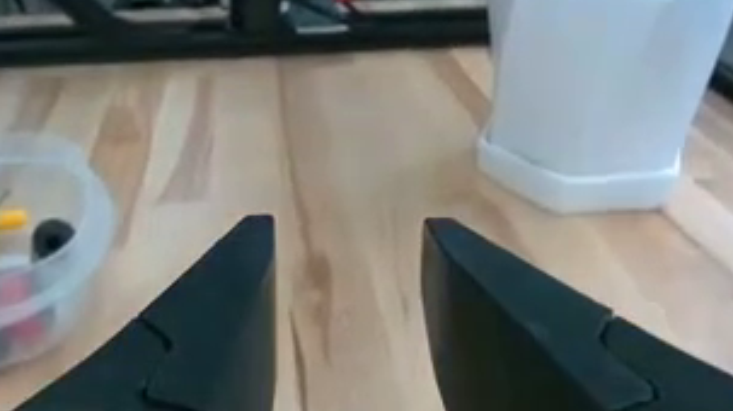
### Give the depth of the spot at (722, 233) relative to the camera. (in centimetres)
46.7 centimetres

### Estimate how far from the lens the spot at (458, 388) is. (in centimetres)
9.7 centimetres

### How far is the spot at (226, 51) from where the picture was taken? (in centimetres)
73.0 centimetres

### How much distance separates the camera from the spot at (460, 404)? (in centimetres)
9.6 centimetres

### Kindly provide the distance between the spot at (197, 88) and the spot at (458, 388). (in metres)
0.593 metres

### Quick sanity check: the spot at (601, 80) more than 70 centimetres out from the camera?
no

